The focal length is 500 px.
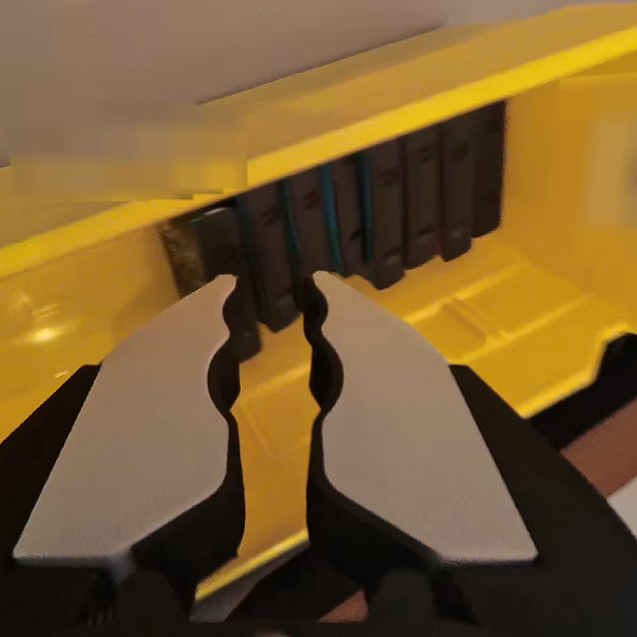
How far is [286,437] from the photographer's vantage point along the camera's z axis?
159mm

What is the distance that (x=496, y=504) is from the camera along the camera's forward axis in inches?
2.84

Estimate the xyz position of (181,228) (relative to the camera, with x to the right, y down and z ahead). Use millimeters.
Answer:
(-42, -27, 147)

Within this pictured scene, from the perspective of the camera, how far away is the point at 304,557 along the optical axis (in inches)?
12.13

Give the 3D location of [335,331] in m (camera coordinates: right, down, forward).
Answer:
(0.003, 0.003, 0.104)

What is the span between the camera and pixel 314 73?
6.65 inches

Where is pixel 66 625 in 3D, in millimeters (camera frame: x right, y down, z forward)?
(-28, 34, 54)

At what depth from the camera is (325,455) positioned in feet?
0.25

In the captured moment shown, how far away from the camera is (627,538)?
69mm

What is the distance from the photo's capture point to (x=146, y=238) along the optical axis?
17.4 centimetres

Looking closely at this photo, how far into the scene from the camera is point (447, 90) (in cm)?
8.9

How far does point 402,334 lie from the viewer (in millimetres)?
105
